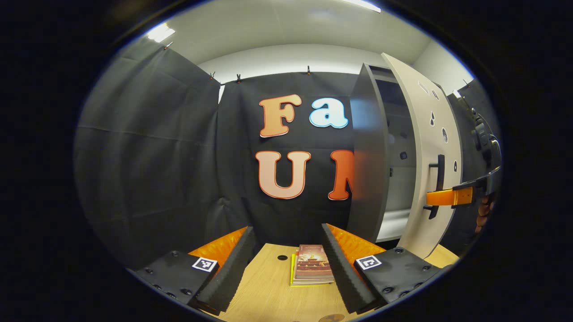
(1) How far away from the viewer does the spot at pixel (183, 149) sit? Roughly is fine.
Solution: The range from the camera to the spot at pixel (183, 149) is 62 cm.
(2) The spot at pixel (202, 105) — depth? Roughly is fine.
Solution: The spot at pixel (202, 105) sits 75 cm from the camera.
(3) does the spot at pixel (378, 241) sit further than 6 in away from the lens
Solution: yes
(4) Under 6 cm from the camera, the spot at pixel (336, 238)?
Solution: no
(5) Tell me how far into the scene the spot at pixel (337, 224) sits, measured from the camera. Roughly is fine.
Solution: The camera is separated from the spot at pixel (337, 224) by 73 cm.
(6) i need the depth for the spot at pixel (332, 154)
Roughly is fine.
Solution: The z-distance from the camera to the spot at pixel (332, 154) is 75 cm.
